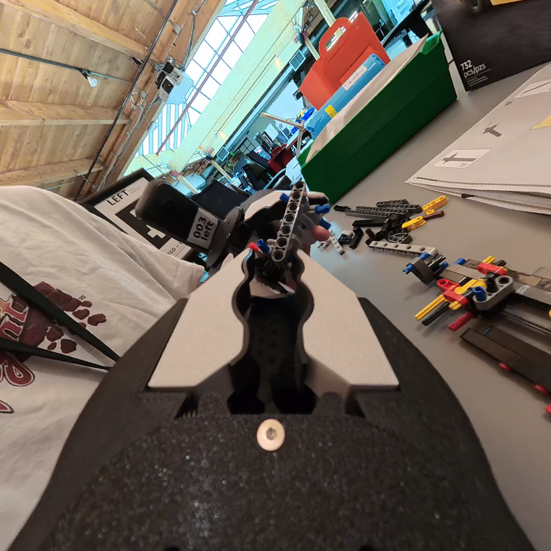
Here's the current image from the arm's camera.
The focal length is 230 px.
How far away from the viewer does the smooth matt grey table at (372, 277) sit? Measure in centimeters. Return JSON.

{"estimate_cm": 25.9}

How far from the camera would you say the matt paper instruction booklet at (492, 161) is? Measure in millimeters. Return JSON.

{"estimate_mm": 235}

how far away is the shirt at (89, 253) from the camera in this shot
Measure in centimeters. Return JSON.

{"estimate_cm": 30.6}

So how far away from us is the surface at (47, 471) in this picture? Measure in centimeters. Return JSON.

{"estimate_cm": 16.4}

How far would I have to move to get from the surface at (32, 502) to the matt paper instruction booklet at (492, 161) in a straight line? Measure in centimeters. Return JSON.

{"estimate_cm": 46.8}

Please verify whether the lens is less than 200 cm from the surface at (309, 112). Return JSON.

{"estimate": false}

